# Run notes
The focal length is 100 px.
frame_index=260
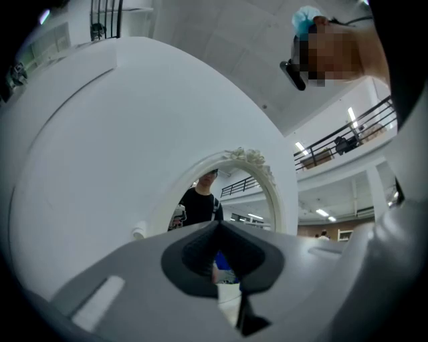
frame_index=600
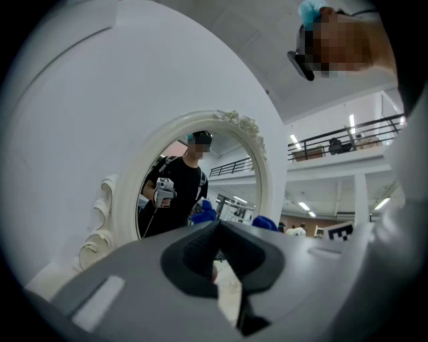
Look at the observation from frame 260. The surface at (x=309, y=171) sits 208.2 centimeters from the camera.
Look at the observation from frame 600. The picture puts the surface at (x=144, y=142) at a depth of 21.5 centimeters.
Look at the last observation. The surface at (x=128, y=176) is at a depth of 18.9 centimeters.
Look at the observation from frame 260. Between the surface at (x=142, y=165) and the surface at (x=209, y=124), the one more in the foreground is the surface at (x=142, y=165).
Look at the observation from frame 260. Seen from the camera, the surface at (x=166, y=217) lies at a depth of 25.0 centimeters.
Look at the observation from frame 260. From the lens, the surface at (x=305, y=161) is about 250.2 centimeters away.
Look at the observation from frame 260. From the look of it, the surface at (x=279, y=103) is 321.5 centimeters from the camera.
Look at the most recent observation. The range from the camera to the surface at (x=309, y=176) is 202.6 centimeters.
